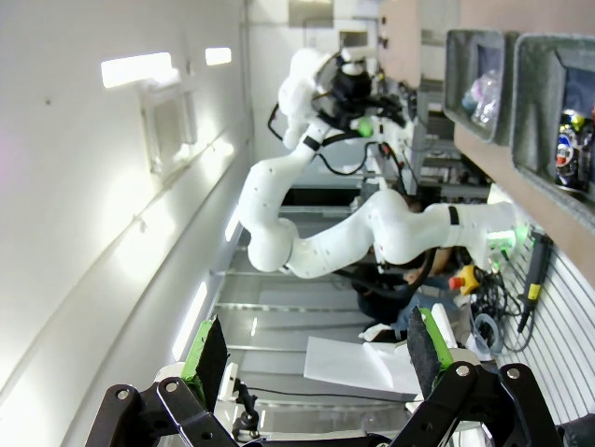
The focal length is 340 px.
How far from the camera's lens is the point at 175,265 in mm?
3074

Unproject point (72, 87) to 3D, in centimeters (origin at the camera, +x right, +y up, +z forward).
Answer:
(-132.1, 81.2, 159.4)

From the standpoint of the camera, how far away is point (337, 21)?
5495mm

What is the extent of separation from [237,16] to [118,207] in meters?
4.204

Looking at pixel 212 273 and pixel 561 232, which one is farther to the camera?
pixel 212 273

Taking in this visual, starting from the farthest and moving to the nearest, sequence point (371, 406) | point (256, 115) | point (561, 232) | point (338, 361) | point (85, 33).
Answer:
1. point (256, 115)
2. point (371, 406)
3. point (85, 33)
4. point (338, 361)
5. point (561, 232)

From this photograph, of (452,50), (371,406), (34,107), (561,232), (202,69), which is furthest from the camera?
(202,69)

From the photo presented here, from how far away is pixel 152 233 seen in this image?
263.3cm

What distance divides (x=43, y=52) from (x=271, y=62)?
15.165 feet

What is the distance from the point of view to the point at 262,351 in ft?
11.432

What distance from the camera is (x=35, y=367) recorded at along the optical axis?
1.259 m

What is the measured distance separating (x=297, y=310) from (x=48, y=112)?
3.208m

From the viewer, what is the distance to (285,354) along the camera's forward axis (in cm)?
344.8

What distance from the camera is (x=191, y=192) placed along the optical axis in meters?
3.431

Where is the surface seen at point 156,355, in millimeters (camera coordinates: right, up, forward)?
(-1187, -1104, 2562)

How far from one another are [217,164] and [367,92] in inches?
146.92

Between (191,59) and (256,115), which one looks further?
(256,115)

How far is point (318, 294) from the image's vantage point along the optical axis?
13.789 feet

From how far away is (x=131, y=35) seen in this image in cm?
215.1

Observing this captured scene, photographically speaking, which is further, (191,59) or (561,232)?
(191,59)

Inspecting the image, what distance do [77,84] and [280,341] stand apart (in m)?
3.102

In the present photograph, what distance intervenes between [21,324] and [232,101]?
13.906 ft

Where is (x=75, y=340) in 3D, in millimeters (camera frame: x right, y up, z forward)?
(-1299, -674, 1617)
